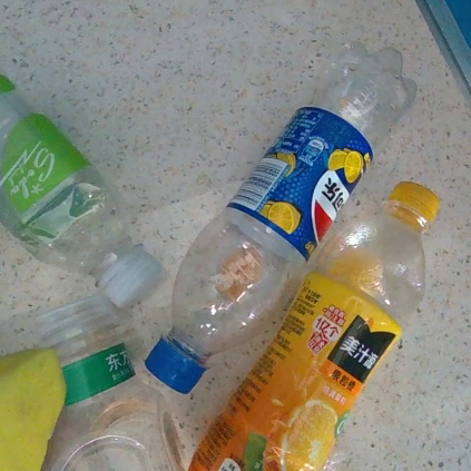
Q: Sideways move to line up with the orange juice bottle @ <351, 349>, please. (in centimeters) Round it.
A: Right: 4cm
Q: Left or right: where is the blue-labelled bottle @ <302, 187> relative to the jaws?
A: Right
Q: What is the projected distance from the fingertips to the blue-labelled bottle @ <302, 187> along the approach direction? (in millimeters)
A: 149mm
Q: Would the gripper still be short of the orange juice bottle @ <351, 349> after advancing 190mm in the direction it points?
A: No
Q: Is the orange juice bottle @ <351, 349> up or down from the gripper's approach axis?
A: Down
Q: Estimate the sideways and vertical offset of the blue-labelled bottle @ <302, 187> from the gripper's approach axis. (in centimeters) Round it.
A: Right: 2cm / down: 2cm
